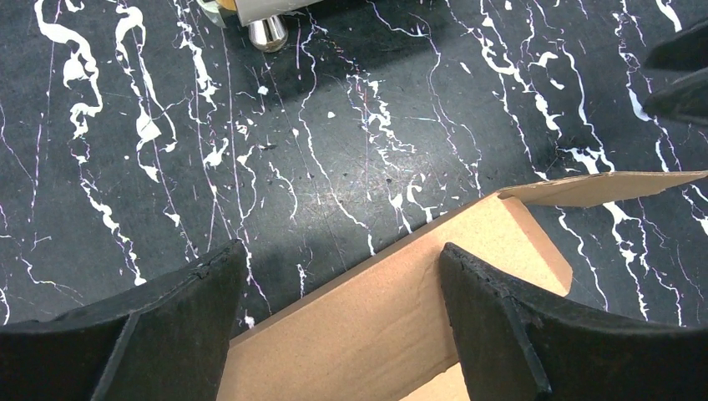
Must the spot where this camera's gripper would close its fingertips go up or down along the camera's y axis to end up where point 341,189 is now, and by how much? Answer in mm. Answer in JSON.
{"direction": "up", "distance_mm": 28}

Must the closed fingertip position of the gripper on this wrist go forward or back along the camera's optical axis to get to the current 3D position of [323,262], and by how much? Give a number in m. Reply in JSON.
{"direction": "forward", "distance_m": 0.089}

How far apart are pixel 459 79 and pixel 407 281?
17.0 cm

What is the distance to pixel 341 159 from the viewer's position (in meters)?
0.245

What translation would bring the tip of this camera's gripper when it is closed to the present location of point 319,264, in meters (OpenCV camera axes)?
(-0.016, 0.022, 0.089)

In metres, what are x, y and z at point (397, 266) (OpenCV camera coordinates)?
(0.021, 0.026, 0.149)

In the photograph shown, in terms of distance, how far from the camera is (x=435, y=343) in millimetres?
146

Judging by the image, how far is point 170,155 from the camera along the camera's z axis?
23.6 cm

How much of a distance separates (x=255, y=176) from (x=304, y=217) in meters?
0.042

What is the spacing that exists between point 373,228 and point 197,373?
0.516 ft

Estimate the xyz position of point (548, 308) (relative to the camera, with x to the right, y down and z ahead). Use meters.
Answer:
(0.044, 0.023, 0.078)

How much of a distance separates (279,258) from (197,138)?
0.316 feet

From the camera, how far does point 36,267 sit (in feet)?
0.738

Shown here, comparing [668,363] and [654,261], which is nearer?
[668,363]

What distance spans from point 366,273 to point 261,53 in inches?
6.95

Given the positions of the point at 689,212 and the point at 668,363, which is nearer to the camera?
the point at 668,363

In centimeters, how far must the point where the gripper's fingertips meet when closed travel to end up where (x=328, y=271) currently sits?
9.3

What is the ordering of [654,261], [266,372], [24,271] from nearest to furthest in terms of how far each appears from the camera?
[266,372] → [24,271] → [654,261]

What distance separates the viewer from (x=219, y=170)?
0.238 m

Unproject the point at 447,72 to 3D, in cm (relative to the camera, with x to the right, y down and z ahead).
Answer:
(7.0, -9.3, 25.5)

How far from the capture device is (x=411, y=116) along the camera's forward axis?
0.251m

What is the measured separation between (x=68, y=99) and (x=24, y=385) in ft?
0.814

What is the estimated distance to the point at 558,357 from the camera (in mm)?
66

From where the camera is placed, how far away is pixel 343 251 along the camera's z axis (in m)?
0.240

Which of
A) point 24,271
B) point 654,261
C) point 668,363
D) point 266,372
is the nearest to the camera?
point 668,363

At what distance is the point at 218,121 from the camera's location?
0.789 feet
